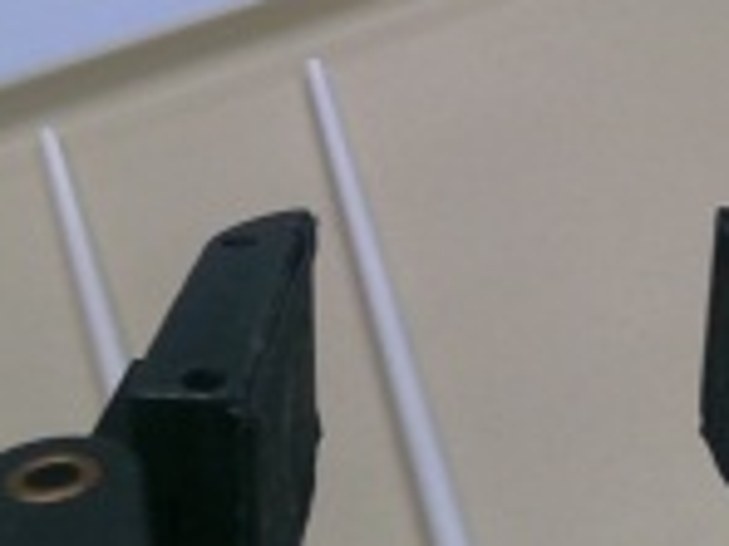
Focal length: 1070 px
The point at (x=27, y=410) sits 0.197 meters from the camera.
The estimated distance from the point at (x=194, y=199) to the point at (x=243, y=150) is 0.017 meters.
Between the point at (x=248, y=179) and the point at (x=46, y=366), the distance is 0.059 meters.
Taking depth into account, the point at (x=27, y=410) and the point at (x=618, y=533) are 0.107 meters apart.
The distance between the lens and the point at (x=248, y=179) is 0.232 meters.
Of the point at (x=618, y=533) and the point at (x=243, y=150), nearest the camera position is the point at (x=618, y=533).
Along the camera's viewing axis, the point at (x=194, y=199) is 0.229 meters out.
